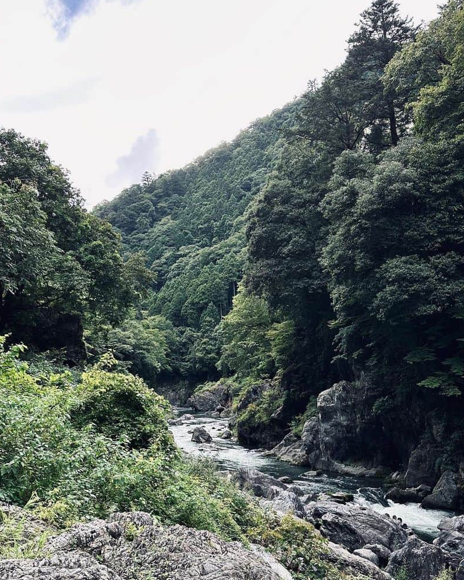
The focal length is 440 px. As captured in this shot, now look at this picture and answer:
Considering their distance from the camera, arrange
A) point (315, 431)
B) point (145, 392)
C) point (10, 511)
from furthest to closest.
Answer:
point (315, 431) → point (145, 392) → point (10, 511)

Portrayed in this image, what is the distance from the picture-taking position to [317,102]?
30769mm

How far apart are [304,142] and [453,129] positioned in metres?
14.3

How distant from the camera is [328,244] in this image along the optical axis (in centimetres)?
2440

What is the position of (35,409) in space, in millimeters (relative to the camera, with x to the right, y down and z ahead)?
(-3047, 1848, 6683)

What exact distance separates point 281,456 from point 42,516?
22273 millimetres

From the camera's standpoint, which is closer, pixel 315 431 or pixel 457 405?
pixel 457 405

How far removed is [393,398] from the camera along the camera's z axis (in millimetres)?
20414

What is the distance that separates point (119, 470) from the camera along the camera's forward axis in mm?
6188

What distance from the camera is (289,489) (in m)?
16.4

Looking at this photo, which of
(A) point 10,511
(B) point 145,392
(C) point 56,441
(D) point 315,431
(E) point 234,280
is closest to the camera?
(A) point 10,511

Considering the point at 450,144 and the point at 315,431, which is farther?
the point at 315,431

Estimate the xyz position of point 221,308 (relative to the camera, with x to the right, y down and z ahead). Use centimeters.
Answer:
(-184, 321, 7536)

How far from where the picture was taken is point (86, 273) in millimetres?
19905

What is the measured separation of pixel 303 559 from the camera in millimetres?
7916

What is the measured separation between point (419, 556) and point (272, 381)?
2453 cm

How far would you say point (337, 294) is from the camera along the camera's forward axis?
20.6 m

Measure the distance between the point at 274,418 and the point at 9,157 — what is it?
21.9m

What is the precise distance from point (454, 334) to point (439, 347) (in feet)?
2.55

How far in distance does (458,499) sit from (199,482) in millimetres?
11554

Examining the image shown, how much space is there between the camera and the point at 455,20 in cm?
2037

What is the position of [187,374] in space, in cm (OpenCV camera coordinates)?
(-675, 1293, 6666)
